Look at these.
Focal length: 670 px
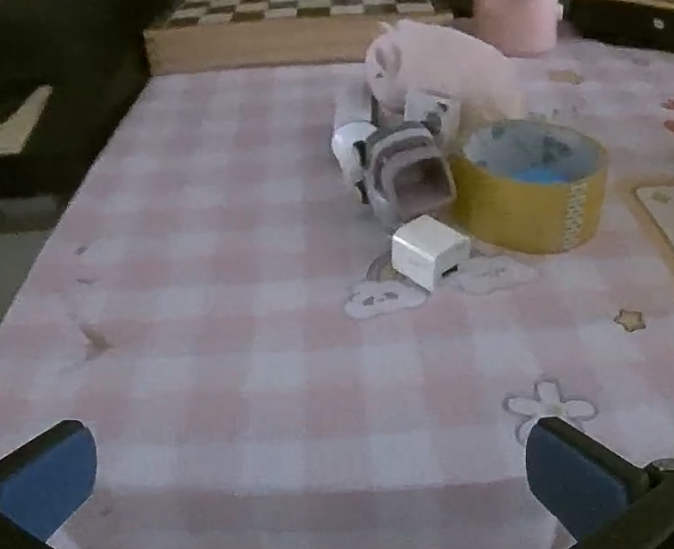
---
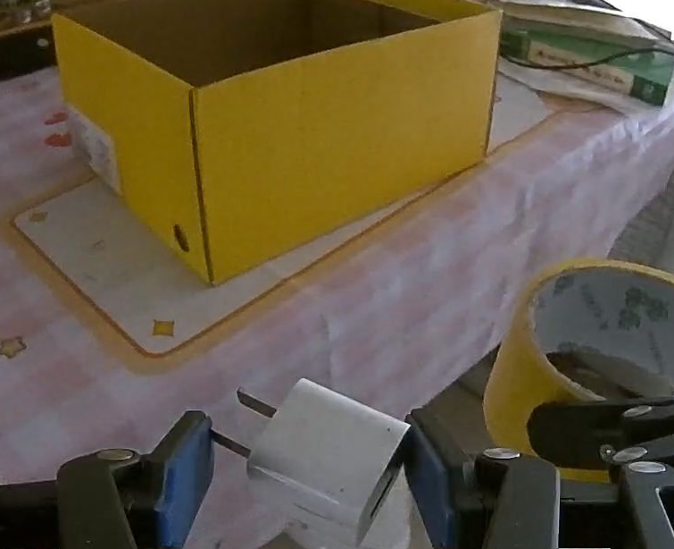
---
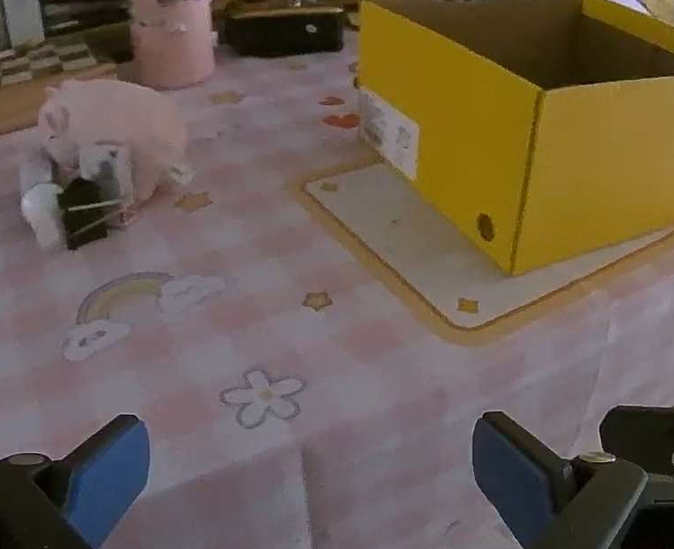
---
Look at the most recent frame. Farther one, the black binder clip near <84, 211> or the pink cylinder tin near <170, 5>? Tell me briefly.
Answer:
The pink cylinder tin is further away.
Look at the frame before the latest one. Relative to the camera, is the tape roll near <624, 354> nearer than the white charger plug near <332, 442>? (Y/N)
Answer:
N
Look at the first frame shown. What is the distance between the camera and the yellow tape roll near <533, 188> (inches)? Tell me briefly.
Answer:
Looks like 13.3 inches.
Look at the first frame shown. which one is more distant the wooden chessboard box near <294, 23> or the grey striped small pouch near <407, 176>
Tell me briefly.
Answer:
That's the wooden chessboard box.
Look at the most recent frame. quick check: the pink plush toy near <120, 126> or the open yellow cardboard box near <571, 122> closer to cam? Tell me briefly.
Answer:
The open yellow cardboard box, it seems.
